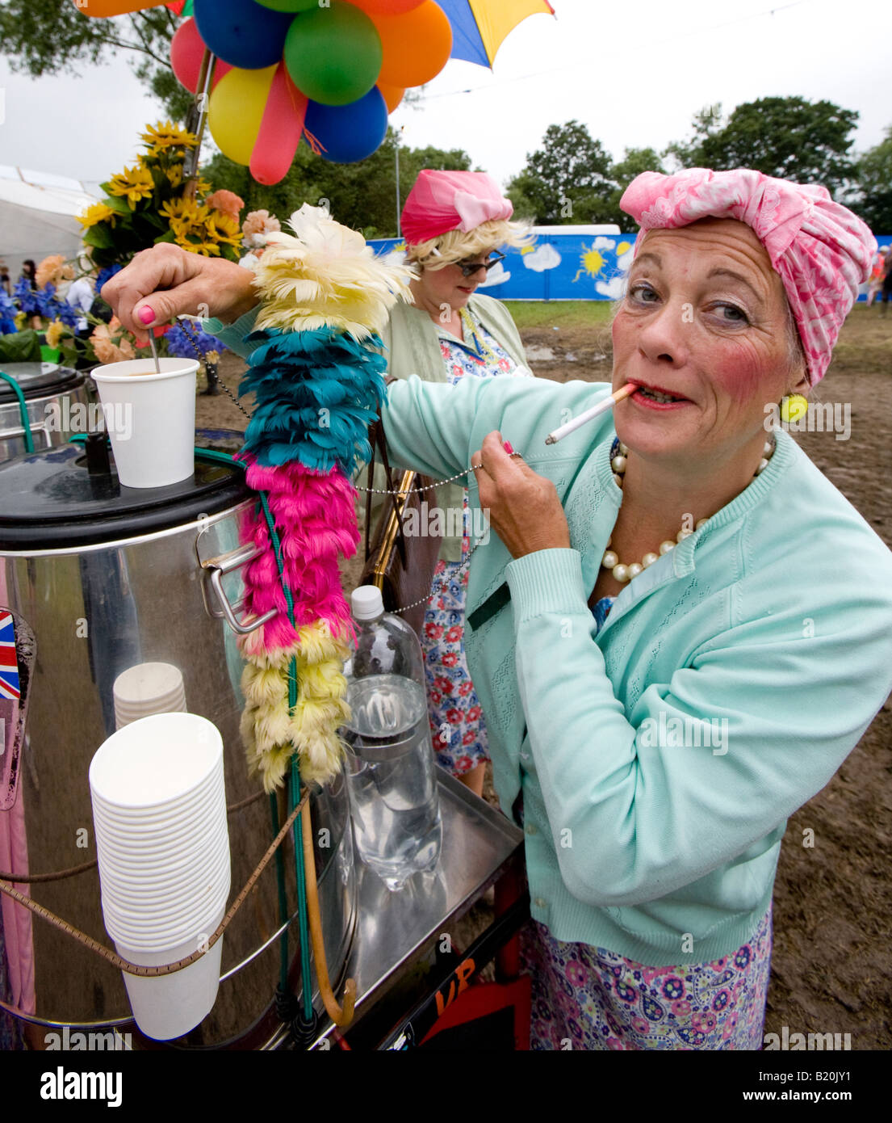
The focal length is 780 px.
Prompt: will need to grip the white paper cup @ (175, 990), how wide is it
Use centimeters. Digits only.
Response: 7.9

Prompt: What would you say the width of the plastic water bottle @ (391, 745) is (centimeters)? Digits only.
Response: 8.6

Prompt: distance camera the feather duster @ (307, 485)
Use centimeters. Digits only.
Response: 61.7

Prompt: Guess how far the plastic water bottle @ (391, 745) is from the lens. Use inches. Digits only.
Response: 32.3

